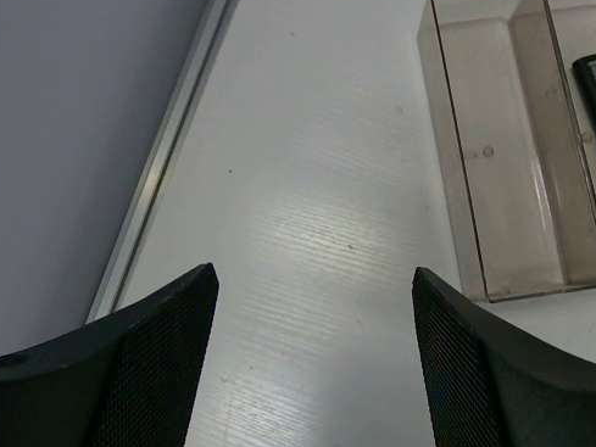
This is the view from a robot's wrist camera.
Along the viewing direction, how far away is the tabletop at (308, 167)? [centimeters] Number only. 37.2
